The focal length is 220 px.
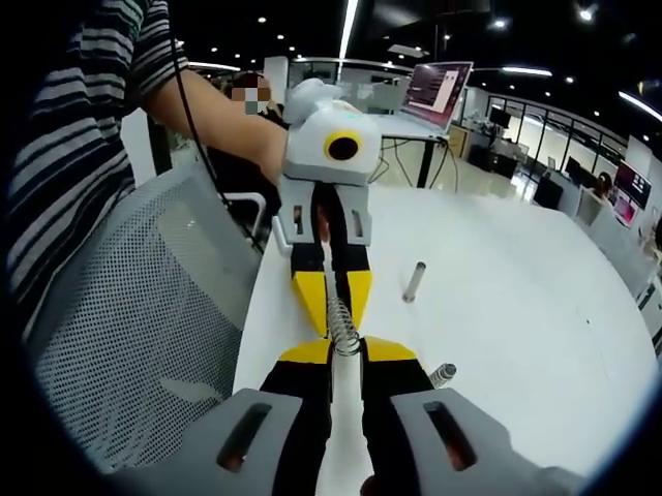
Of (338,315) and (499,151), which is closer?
(338,315)

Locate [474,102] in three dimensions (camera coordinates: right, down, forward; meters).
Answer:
(3.591, -3.809, 4.083)

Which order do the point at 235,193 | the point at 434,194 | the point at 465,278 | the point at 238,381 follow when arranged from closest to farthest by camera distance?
the point at 238,381
the point at 465,278
the point at 434,194
the point at 235,193

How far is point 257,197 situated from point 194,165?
63.5cm

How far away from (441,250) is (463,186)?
10.570 feet

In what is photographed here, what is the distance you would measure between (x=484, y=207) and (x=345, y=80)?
229.58 inches

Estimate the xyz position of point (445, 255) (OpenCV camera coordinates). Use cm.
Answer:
(17.8, 1.8, 33.8)

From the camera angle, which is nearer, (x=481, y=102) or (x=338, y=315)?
(x=338, y=315)

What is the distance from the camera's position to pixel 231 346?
0.215 metres

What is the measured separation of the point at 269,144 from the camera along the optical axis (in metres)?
0.213

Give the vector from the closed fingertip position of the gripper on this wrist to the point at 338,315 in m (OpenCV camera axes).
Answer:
(-0.005, -0.014, 0.017)

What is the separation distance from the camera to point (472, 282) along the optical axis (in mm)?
290

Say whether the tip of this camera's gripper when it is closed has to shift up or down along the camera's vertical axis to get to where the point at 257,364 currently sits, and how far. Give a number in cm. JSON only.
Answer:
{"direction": "down", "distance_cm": 5.8}

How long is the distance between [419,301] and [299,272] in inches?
7.07

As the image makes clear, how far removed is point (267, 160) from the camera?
0.705 ft

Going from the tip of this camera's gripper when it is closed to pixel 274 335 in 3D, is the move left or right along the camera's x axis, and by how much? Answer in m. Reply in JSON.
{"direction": "left", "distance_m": 0.074}

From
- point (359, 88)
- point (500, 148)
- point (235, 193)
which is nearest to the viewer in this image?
point (235, 193)

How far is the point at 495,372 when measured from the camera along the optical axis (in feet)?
0.563

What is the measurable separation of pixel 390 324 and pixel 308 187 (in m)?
0.172

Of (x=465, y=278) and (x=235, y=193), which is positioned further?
(x=235, y=193)

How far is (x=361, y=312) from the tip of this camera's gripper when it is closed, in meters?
0.033

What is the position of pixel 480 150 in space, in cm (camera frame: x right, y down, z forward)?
(323.3, -218.5, 392.5)

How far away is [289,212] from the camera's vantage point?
166 millimetres

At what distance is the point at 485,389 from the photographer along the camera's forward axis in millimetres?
158

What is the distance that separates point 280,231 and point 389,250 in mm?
221

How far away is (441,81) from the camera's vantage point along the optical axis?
470mm

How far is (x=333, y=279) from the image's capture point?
295mm
